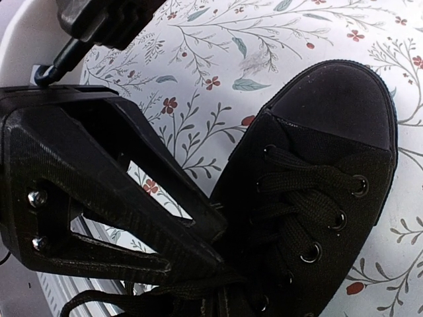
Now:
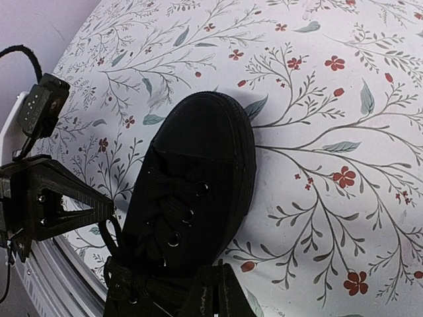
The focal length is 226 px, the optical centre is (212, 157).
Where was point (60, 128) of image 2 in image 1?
[109, 81]
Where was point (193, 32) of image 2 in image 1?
[298, 1]
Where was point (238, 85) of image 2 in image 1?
hidden
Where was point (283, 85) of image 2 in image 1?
[410, 82]
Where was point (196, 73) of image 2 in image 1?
[308, 44]
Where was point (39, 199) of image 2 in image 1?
moved
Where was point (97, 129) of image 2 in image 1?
[162, 86]
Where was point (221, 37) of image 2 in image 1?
[335, 14]
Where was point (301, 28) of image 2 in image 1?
[421, 27]
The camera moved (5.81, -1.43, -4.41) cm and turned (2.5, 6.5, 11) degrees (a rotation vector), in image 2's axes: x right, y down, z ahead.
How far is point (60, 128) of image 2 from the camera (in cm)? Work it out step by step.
Match in image 1: (109, 81)
Lens distortion: too large to triangulate
Depth ≈ 30.9 cm
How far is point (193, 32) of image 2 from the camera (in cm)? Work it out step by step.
Match in image 1: (298, 1)
Lens distortion: too large to triangulate
Depth ≈ 23.7 cm
